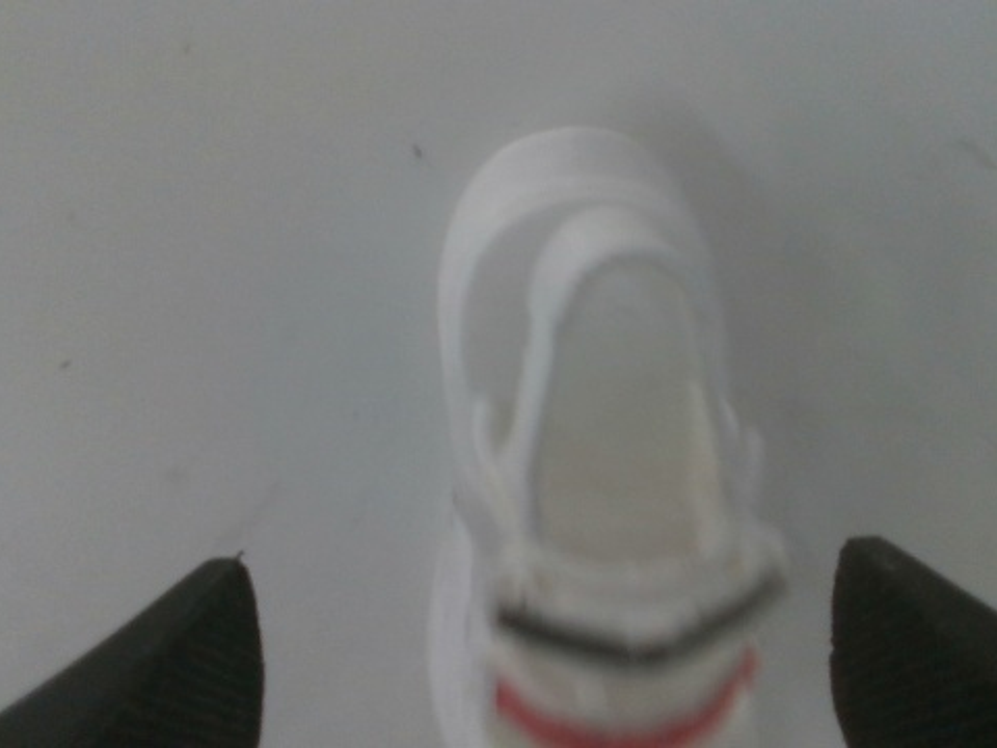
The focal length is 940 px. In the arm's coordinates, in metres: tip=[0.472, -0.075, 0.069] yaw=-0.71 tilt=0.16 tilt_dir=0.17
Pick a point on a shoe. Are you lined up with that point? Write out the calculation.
Shoe: at (605, 416)
Going straight down, the gripper lands at: (514, 457)
Offset right in the image ≈ 0.017 m
Offset up in the image ≈ 0.007 m
Image right, in the arm's axes = (cos(yaw), sin(yaw)) = (cos(-0.71), sin(-0.71)) = (0.758, -0.652)
Image up, in the arm's axes = (-sin(yaw), cos(yaw)) = (0.652, 0.758)
Move = offset right × image right + offset up × image up = 0.017 × (0.758, -0.652) + 0.007 × (0.652, 0.758) = (0.017, -0.006) m
Target = tip + move = (0.472, -0.075) + (0.017, -0.006) = (0.489, -0.081) m
Distance to move = √(0.017² + (-0.006)²) = 0.018 m
Lined up (within 0.02 m)? 0.018 < 0.02, so yes
